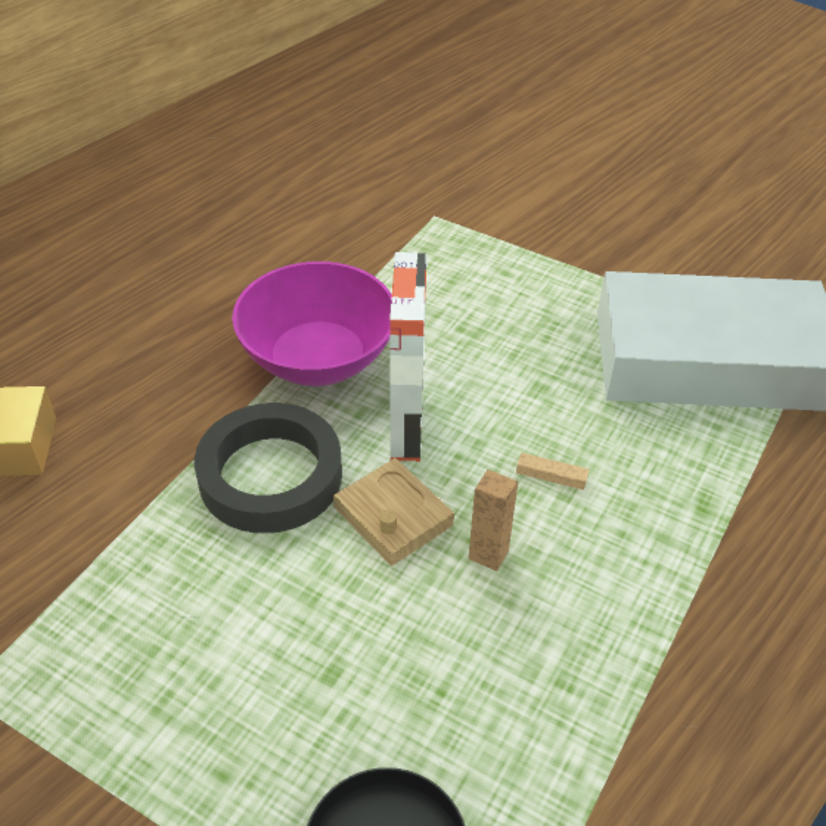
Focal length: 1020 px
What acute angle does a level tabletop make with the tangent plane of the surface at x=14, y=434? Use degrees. 1
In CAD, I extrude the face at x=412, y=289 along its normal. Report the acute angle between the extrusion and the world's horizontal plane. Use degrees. 90
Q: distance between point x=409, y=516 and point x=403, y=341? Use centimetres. 12.8
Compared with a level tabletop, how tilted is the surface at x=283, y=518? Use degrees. 89
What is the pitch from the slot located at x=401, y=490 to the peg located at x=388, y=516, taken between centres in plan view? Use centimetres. 3.5
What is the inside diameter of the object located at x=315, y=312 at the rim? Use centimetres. 12.7
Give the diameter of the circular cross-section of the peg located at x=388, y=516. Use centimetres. 1.2
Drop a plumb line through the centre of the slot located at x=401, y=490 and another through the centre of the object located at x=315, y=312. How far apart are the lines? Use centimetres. 17.4
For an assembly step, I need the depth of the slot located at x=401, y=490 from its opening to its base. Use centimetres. 0.3
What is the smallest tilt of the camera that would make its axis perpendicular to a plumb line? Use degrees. 47
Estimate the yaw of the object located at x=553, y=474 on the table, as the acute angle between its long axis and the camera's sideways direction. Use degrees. 18
